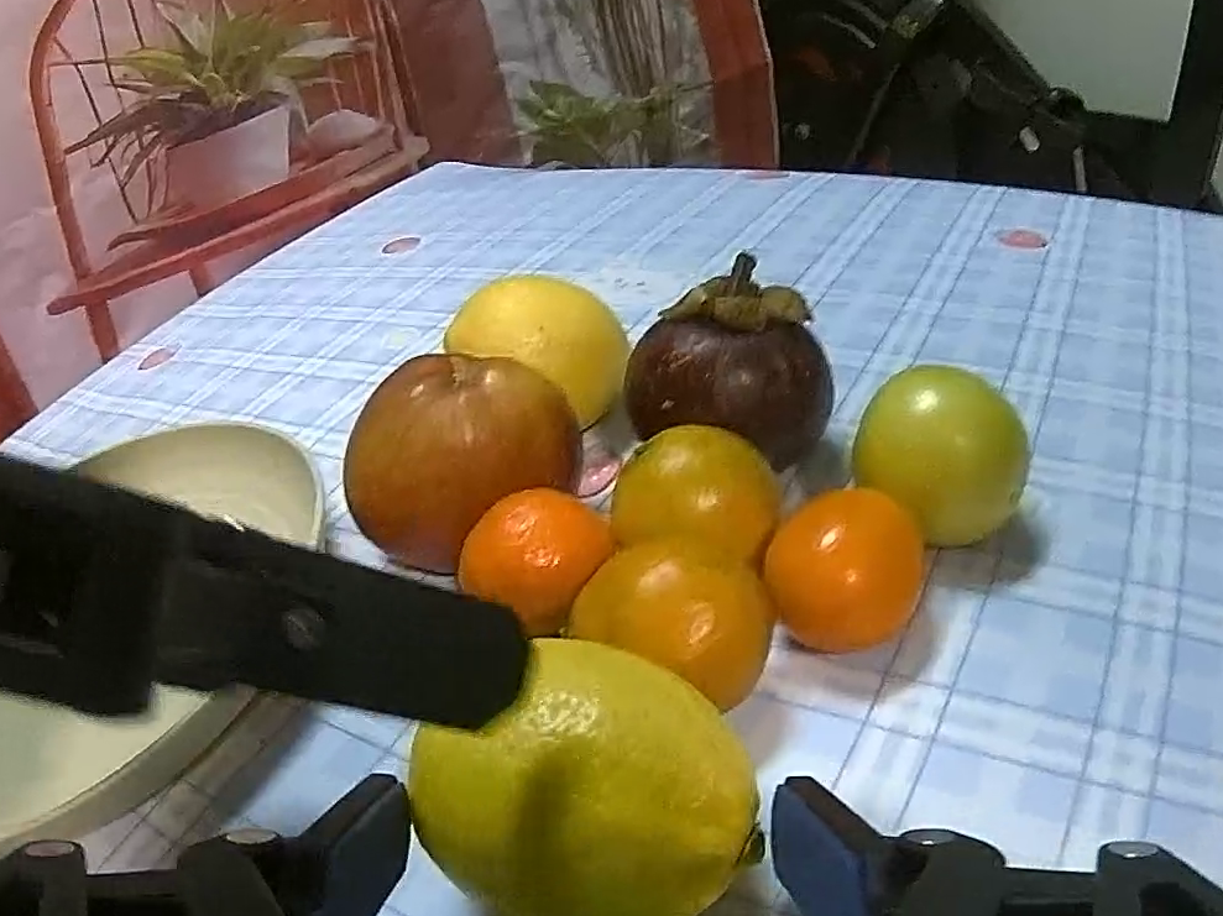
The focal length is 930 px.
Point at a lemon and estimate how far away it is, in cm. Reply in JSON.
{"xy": [609, 797], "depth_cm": 12.8}
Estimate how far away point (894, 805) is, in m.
0.178
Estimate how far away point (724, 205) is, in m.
0.466
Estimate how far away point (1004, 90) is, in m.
0.768
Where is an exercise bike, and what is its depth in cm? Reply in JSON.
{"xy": [898, 78], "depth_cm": 104.1}
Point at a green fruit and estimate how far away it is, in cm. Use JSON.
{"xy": [939, 440], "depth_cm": 20.7}
